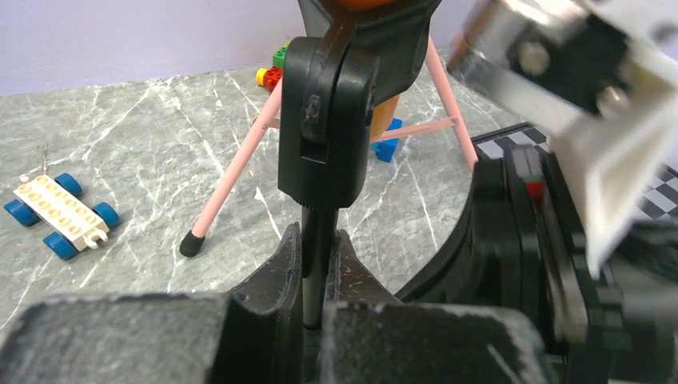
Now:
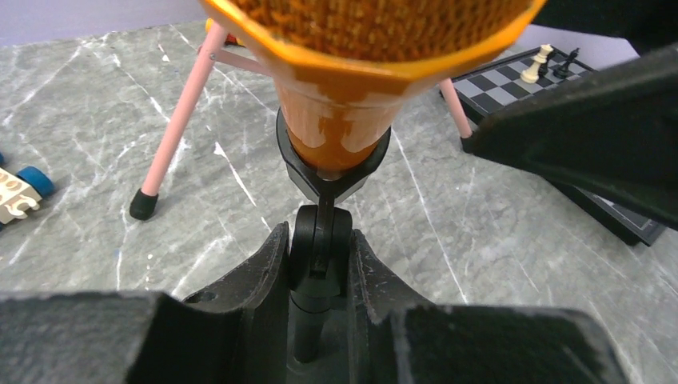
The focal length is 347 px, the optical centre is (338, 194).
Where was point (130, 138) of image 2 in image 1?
[184, 179]
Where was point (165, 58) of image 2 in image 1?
[218, 103]
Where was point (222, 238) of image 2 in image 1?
hidden
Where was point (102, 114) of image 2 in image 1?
[162, 154]
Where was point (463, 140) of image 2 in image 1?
hidden
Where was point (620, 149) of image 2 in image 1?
moved
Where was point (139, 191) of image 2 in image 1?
[190, 232]
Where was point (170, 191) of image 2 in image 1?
[214, 231]
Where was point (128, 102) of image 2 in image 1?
[184, 143]
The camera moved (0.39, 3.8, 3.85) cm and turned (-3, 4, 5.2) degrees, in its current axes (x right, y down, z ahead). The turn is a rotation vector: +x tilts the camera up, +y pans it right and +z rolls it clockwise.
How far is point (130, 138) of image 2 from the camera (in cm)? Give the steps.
Same point in image 1: (184, 179)
Lens distortion: small
With the camera's turn undone = (184, 179) rotated by (3, -4, -5.2) degrees = (152, 176)
Disparity in y = 176 − 138 = 38 px
Pixels from centre = 176 − 194 = -18 px
Depth = (focal length × move down − pixels from centre × move ahead) ÷ disparity = (347 × 3.8 − (-18) × 3.85) ÷ 38 = (1318.6 − (-69.3)) ÷ 38 = 1387.9 ÷ 38 = 36.5 cm
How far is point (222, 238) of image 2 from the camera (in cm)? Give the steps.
Same point in image 1: hidden, so can't triangulate
Estimated depth ≈ 31.3 cm
